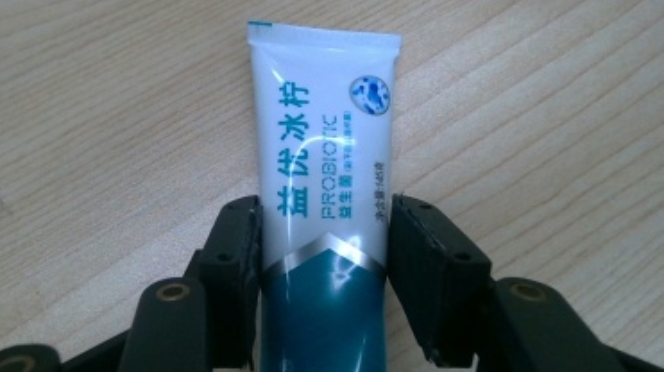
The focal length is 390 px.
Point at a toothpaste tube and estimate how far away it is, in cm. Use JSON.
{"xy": [323, 68], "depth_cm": 9.3}
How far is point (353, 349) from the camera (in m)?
0.081
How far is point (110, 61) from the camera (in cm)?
12.7
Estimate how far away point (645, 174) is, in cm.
11.6
